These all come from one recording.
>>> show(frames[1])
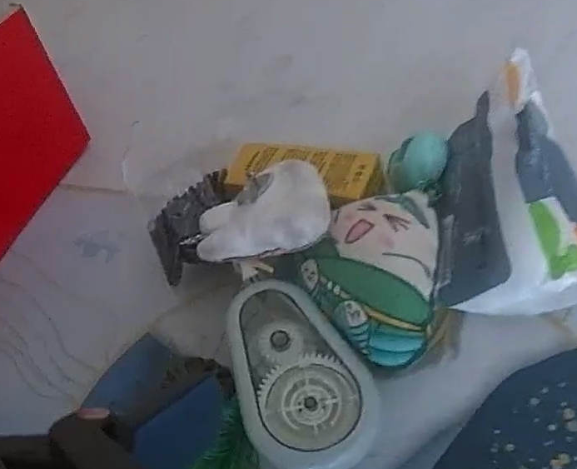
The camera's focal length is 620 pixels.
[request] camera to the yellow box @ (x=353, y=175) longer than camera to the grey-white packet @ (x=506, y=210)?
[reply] yes
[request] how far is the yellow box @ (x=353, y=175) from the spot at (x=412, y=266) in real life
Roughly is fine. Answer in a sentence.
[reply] The vector from the spot at (x=412, y=266) to the yellow box @ (x=353, y=175) has a length of 3 in.
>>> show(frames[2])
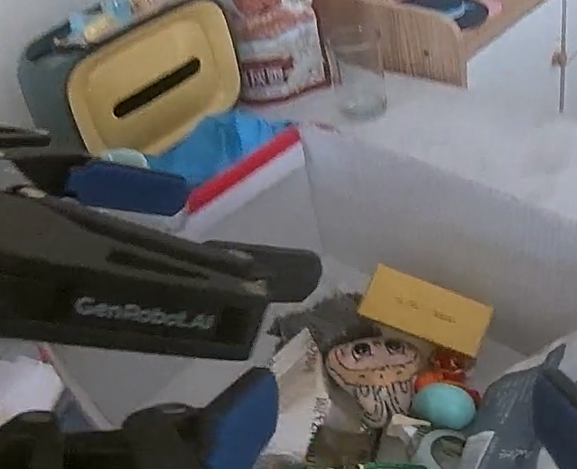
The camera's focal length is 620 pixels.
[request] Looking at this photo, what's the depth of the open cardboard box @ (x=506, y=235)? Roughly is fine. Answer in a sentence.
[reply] The open cardboard box @ (x=506, y=235) sits 12 in from the camera.
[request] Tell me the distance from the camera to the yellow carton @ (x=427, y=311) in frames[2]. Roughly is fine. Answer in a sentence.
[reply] The distance from the camera to the yellow carton @ (x=427, y=311) in frames[2] comes out to 13 in.
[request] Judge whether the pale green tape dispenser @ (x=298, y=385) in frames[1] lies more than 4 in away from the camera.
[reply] yes
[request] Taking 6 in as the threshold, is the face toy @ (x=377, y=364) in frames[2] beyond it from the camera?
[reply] yes
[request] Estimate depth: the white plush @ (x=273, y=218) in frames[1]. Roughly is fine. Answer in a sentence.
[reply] The white plush @ (x=273, y=218) in frames[1] appears at a camera distance of 10 in.
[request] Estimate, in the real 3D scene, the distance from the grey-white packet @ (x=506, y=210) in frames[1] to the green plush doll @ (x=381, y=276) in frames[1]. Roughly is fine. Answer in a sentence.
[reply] The distance of the grey-white packet @ (x=506, y=210) in frames[1] from the green plush doll @ (x=381, y=276) in frames[1] is about 2 in.
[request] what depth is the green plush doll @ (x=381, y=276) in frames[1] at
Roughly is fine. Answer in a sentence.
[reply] The estimated depth of the green plush doll @ (x=381, y=276) in frames[1] from the camera is 9 in.
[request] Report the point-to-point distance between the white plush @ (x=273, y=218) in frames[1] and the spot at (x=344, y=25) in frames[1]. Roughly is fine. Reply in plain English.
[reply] Straight-line distance, the white plush @ (x=273, y=218) in frames[1] to the spot at (x=344, y=25) in frames[1]: 10 in.
